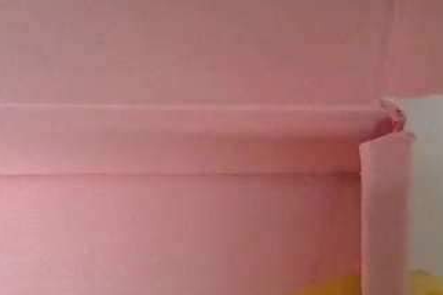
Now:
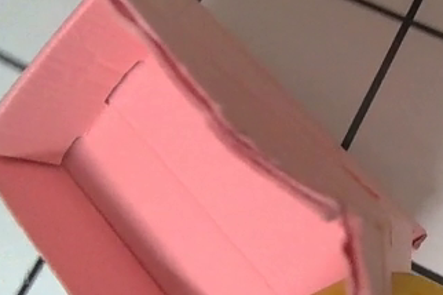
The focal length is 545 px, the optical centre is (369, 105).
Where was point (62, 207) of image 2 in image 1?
out of view
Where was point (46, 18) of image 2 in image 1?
out of view
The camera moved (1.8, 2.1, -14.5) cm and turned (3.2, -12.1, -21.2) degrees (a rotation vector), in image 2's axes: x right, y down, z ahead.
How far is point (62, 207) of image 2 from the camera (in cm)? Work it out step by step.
Same point in image 1: out of view, so can't triangulate
Estimated depth ≈ 23.1 cm
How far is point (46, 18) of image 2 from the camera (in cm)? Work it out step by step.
Same point in image 1: out of view, so can't triangulate
Estimated depth ≈ 27.2 cm
